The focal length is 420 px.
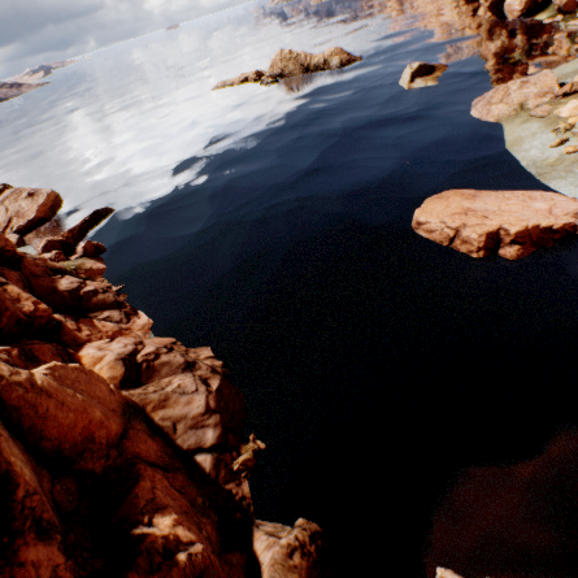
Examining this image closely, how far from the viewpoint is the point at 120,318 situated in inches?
524

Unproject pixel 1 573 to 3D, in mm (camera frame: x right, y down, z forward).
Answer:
(-2745, 2695, 3895)

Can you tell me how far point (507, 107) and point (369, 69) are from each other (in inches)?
740

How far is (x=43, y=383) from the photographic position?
247 inches

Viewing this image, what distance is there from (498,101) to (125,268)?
20182 millimetres

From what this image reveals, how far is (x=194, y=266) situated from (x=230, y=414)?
25.4 feet

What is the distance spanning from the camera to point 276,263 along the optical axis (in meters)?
15.1

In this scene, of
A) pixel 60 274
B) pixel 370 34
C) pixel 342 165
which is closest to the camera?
pixel 60 274

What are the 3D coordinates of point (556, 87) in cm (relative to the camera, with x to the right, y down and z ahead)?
(1241, -954, 2030)

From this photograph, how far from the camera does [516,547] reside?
7.36 metres

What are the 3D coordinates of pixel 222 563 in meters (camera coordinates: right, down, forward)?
(-1.10, 4.34, 6.92)

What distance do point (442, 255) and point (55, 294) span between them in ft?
40.8

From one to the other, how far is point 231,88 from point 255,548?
1825 inches

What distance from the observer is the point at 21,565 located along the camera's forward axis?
400 cm

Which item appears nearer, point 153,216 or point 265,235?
point 265,235

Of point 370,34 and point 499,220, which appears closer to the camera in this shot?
point 499,220

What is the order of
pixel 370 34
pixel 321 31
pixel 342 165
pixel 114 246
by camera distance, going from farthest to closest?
pixel 321 31 → pixel 370 34 → pixel 342 165 → pixel 114 246

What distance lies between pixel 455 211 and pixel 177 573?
13064 mm

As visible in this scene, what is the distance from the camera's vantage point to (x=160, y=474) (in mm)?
7425

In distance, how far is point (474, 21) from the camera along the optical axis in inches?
1667

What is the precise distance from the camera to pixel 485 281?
1226cm

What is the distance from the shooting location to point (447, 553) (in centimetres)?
742
